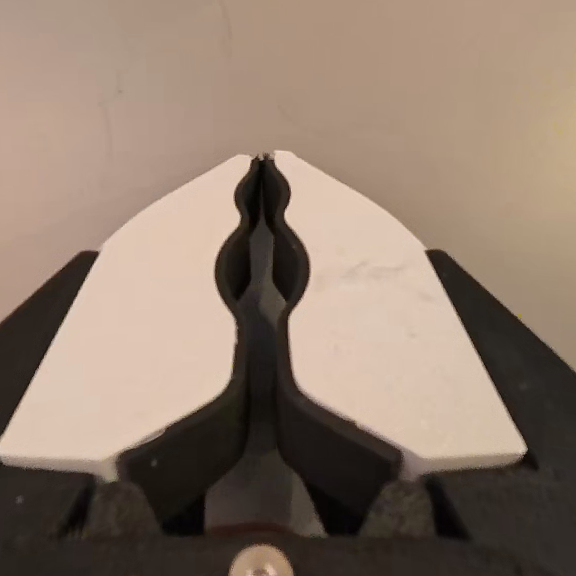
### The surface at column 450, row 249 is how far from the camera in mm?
About 146 millimeters.

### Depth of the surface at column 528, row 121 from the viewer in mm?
About 147 millimeters.

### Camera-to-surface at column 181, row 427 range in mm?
About 69 millimeters.

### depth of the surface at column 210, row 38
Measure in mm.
About 144 millimeters.

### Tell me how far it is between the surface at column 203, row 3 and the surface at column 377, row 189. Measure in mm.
About 73 millimeters.

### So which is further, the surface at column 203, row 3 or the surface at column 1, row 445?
The surface at column 203, row 3.

